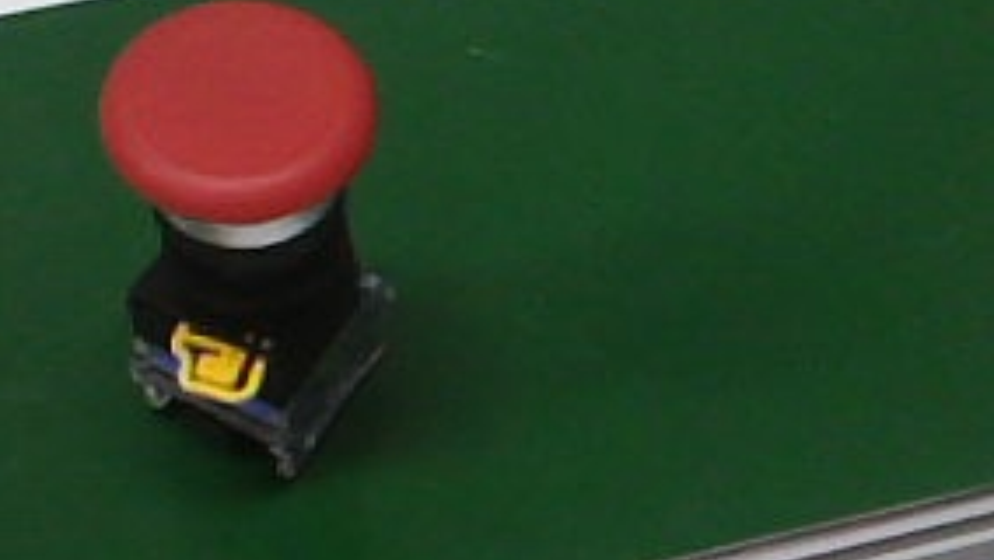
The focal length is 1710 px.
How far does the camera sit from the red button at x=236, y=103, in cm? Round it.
around 23 cm

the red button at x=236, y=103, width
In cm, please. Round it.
around 4 cm

